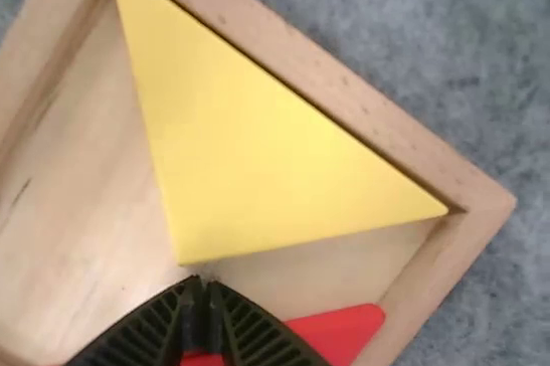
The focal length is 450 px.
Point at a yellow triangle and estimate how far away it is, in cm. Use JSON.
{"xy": [258, 174], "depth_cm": 11.1}
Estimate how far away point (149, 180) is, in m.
0.116
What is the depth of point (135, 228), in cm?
11.9
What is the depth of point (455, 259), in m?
0.116
